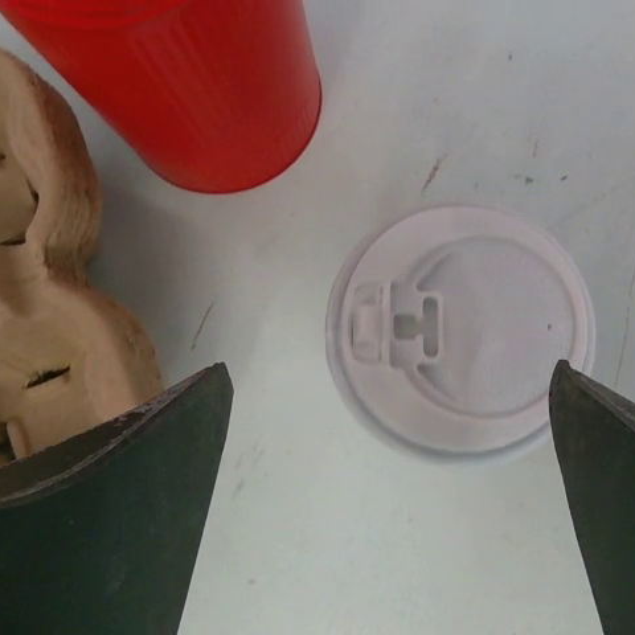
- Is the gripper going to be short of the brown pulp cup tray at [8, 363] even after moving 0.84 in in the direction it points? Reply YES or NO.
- YES
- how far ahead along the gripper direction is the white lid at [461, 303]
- 1.4 in
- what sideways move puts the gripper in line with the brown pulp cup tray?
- Left by 6.2 in
